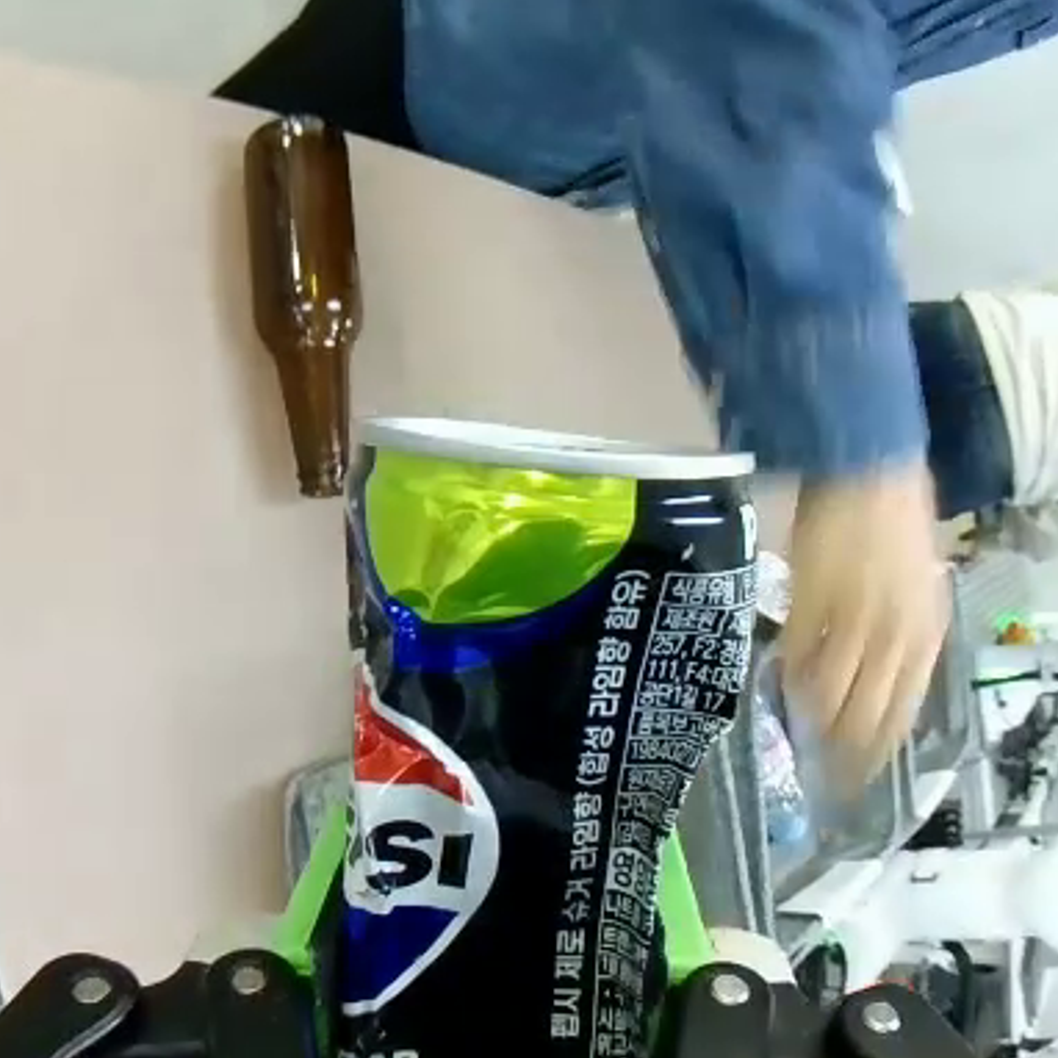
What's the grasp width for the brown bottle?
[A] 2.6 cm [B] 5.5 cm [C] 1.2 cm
B
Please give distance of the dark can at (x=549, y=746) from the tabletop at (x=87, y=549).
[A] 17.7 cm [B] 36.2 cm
B
